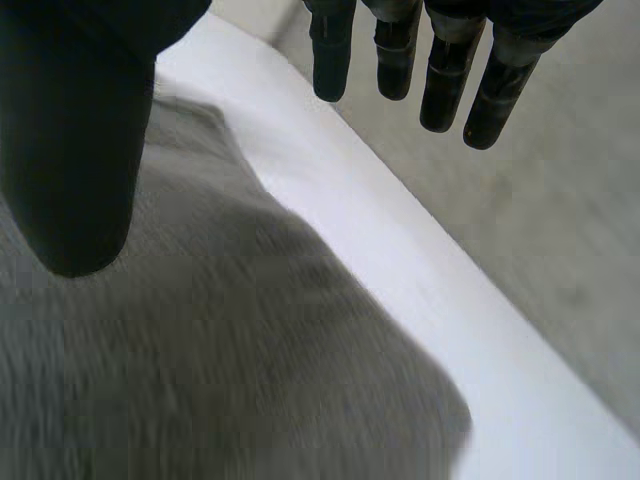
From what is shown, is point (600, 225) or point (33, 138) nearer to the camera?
point (33, 138)

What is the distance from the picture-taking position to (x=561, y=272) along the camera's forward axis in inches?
21.78

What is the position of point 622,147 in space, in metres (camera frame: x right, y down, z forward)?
(0.399, -0.116, 0.509)

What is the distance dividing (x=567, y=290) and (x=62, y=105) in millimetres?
631

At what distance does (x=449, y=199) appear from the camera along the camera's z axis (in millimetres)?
653

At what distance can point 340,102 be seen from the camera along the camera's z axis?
30.99 inches

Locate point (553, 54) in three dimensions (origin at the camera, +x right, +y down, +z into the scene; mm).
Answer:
(339, -261, 557)

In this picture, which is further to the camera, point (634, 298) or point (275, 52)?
point (275, 52)

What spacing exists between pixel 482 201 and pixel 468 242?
0.07 m

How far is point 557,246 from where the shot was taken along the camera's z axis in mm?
556

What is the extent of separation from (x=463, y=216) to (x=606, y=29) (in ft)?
1.01

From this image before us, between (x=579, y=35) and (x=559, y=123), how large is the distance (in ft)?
0.39

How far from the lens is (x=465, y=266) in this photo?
586mm

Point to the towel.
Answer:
[201,370]

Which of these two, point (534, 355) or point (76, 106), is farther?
point (534, 355)

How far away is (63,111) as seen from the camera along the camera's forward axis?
6.6cm

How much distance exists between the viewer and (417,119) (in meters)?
0.69

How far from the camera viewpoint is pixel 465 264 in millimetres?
594
